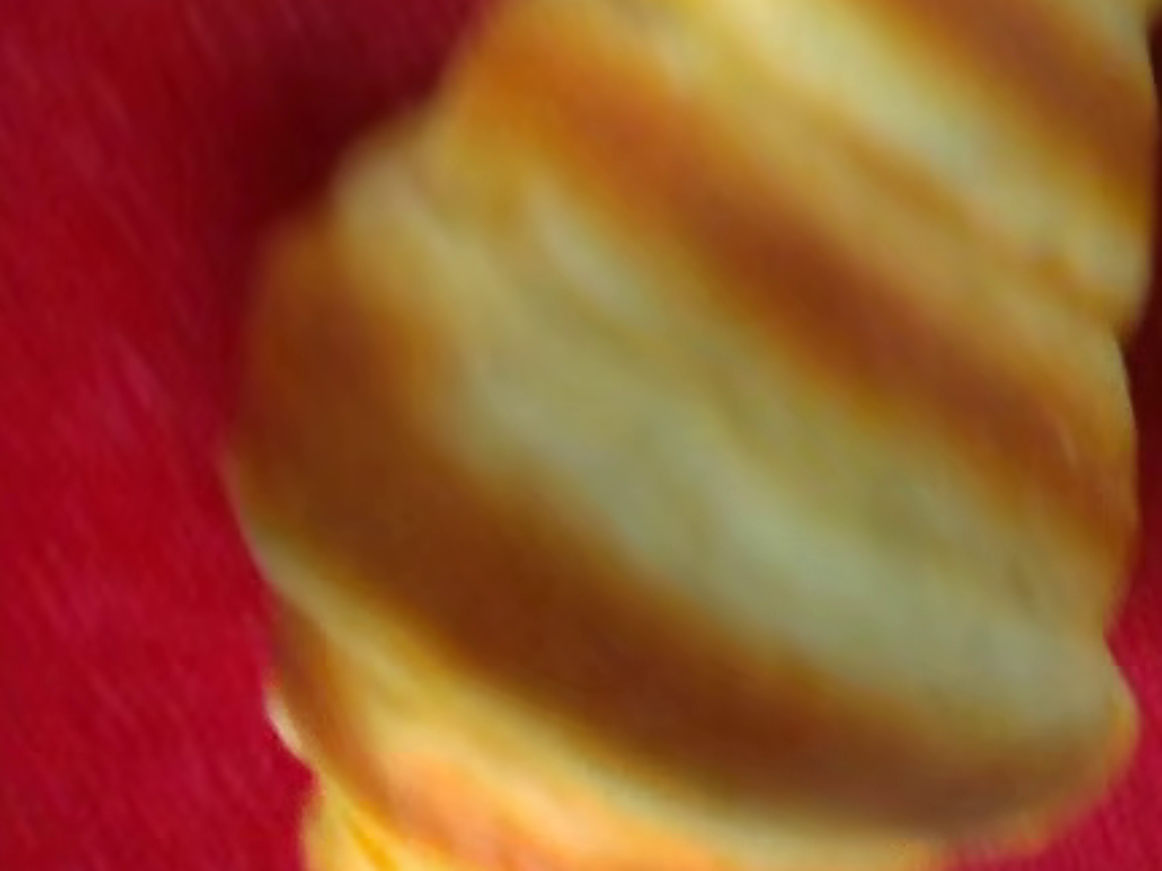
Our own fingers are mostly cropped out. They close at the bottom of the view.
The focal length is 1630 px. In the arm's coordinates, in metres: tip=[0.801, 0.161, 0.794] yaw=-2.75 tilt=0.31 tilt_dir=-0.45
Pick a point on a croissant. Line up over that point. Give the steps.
Croissant: at (721, 481)
Going straight down, the gripper lands at: (728, 663)
Gap right in the image ≈ 0.005 m
Gap up in the image ≈ 0.028 m
Image right, in the arm's axes = (cos(yaw), sin(yaw)) = (cos(-2.75), sin(-2.75)) = (-0.924, -0.382)
Image up, in the arm's axes = (-sin(yaw), cos(yaw)) = (0.382, -0.924)
Move = gap right × image right + gap up × image up = 0.005 × (-0.924, -0.382) + 0.028 × (0.382, -0.924) = (0.006, -0.028) m
Goal = tip + move = (0.801, 0.161) + (0.006, -0.028) = (0.807, 0.133) m
Length of the move = √(0.006² + (-0.028)²) = 0.029 m
Lined up before the move (within 0.02 m)? 0.029 ≥ 0.02, so no
